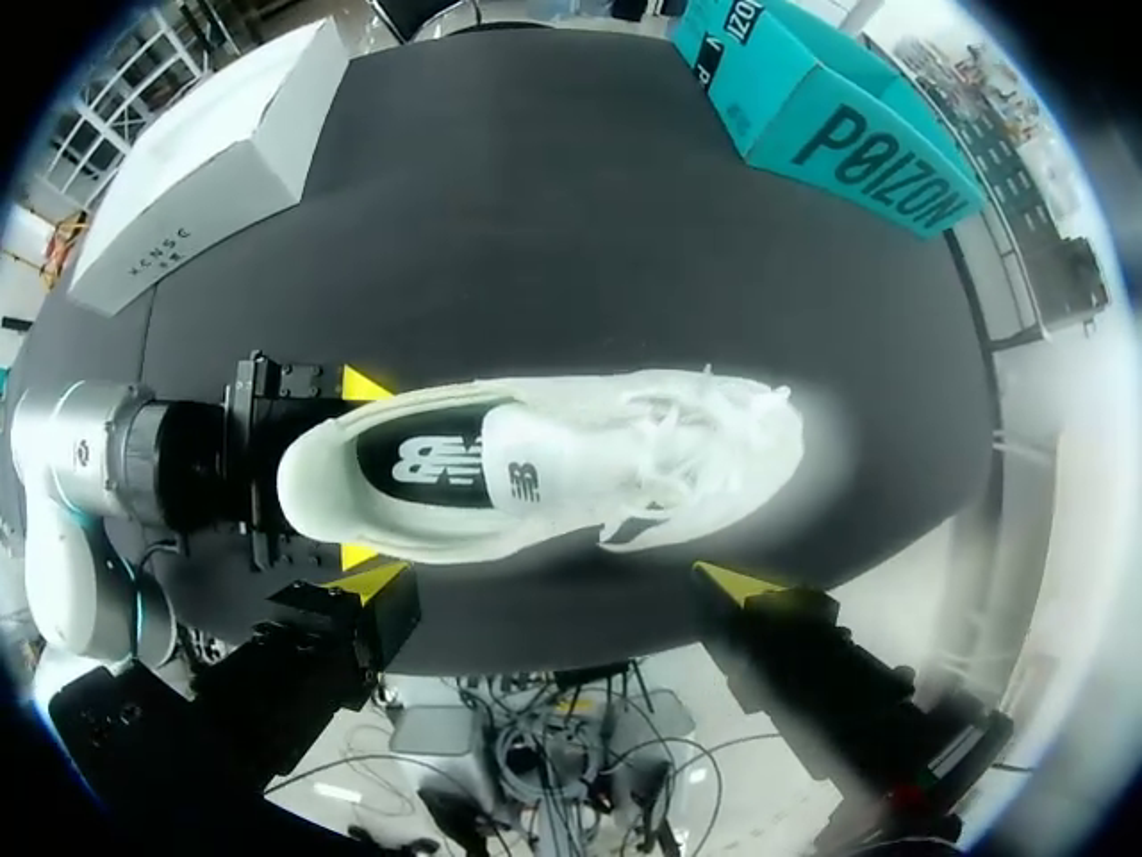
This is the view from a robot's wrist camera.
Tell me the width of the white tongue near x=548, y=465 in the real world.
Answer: 1.6 inches
